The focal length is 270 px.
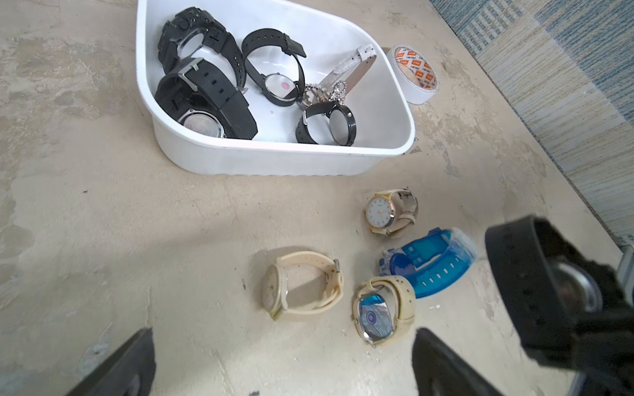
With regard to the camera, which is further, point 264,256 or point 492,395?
point 264,256

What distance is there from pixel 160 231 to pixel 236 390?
112mm

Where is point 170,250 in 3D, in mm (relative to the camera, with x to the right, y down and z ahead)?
(-105, 35, 183)

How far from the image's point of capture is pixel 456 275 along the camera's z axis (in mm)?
211

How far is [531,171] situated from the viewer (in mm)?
501

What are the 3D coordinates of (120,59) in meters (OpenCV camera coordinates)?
(-0.176, -0.116, 0.217)

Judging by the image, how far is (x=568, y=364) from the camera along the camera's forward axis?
5.61 inches

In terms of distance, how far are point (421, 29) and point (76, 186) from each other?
60.7cm

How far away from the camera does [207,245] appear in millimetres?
196

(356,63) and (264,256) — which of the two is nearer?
(264,256)

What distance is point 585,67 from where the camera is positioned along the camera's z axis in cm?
52.3

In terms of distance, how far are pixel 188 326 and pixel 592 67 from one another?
716 millimetres

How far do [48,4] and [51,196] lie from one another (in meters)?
0.175

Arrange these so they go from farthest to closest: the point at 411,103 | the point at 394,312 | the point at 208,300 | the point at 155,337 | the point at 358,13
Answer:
the point at 358,13, the point at 411,103, the point at 394,312, the point at 208,300, the point at 155,337

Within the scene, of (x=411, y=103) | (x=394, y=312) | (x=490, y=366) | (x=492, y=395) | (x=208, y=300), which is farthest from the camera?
(x=411, y=103)

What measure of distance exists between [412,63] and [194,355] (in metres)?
0.467

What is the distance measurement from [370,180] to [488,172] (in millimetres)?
234

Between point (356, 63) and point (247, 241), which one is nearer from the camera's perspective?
point (247, 241)

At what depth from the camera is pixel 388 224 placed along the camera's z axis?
0.873 ft

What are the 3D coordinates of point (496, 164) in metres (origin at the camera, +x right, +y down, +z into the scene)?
(0.275, -0.051, 0.455)

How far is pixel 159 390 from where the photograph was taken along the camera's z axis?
153 millimetres

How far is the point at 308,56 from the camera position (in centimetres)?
31.2

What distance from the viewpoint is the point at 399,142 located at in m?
0.266
